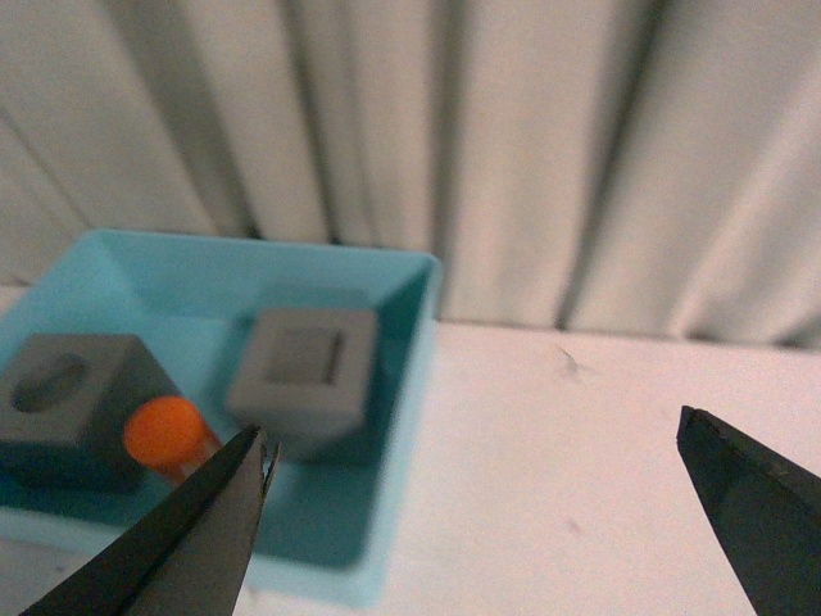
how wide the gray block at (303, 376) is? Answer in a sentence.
To fit around the gray block at (303, 376), the fingers should spread 92 mm.

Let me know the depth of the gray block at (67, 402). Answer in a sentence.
The z-distance from the camera to the gray block at (67, 402) is 340 mm.

